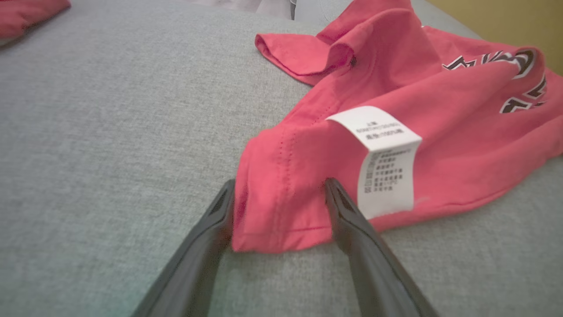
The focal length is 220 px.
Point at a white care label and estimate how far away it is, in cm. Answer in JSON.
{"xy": [385, 193], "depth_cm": 9.5}
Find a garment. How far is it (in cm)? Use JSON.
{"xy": [460, 86], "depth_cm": 12.6}
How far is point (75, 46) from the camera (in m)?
0.150
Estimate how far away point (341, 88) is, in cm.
13.7
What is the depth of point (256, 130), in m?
0.122
